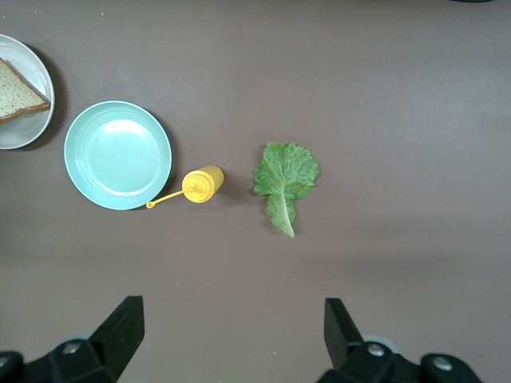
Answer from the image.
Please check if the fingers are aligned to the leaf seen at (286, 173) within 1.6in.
No
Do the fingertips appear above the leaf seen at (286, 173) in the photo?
No.
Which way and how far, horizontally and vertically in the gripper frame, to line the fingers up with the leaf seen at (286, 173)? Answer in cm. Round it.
The gripper should go 7cm right and 5cm up.
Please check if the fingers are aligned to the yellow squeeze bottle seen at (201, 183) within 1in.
No
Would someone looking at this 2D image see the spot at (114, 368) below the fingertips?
Yes.
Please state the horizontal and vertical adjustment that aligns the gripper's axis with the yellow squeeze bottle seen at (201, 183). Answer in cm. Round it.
Move the gripper 7cm left and 4cm up.
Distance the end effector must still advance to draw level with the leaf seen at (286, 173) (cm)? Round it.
41cm in the pointing direction.
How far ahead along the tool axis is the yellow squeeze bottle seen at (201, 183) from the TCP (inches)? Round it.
Around 11in to go.
